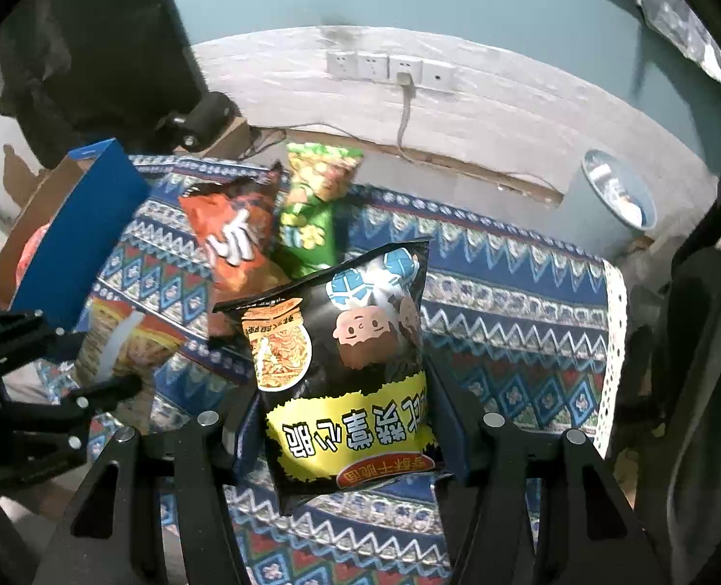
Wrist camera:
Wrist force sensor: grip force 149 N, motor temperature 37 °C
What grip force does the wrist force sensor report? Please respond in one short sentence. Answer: The wrist force sensor reports a grip force of 149 N.
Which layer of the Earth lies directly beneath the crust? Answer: The mantle
Estimate the real-world distance between the black snack bag seen at x=344, y=343 and the point at x=385, y=497. (in cm) Answer: 19.3 centimetres
Find the distance between the point at x=168, y=131 and the orange bag seen at x=238, y=247. (in cm) Answer: 91.5 centimetres
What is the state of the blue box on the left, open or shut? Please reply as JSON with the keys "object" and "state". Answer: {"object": "blue box", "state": "open"}
The green bag seen at x=310, y=208 is how far from the tan bag seen at x=122, y=347, in cm? Answer: 18.3 centimetres
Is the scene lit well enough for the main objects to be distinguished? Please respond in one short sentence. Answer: Yes, the scene is lit well enough for the main objects to be distinguished.
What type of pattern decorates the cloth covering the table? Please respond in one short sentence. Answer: The cloth bears a geometric pattern of bands, diamonds and zigzags.
